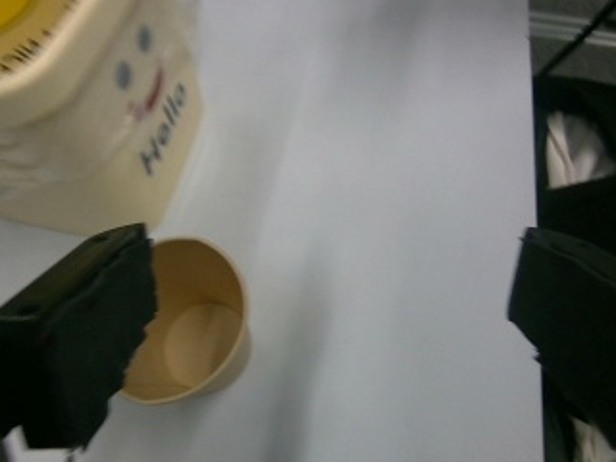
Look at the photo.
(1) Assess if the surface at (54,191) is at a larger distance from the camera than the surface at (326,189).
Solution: no
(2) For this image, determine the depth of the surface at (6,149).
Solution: approx. 179 mm
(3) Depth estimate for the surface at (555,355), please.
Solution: approx. 82 mm
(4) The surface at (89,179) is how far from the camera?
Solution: approx. 213 mm
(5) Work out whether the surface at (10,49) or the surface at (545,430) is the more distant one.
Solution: the surface at (10,49)
